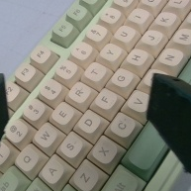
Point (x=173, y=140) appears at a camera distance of 4 inches.
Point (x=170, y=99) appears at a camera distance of 4 inches.
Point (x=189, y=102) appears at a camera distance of 4 inches.
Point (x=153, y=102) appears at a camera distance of 5 inches.
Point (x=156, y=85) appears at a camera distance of 5 inches.
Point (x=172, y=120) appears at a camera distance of 4 inches.
